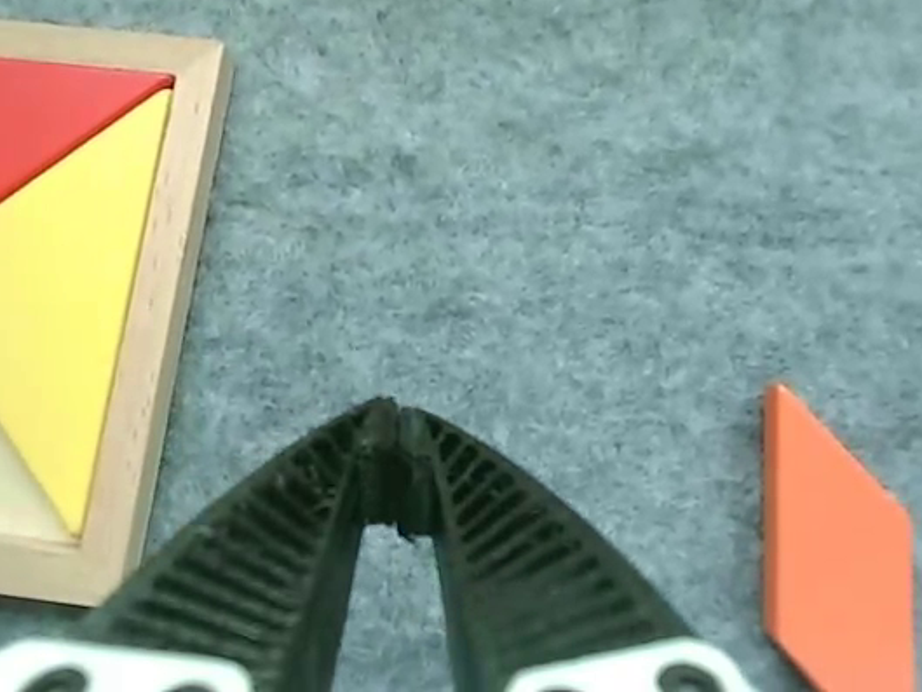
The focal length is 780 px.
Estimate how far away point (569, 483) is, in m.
0.162
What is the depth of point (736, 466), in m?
0.161
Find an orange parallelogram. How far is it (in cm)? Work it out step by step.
Location: (837, 544)
Opposite edges: (764, 537), (912, 537)
Span in pixels = 912 - 764 = 148 px
Real span ≈ 2.7 cm
Depth = focal length · real span / span in pixels = 780 · 2.7 / 148 = 14.2 cm
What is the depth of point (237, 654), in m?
0.076
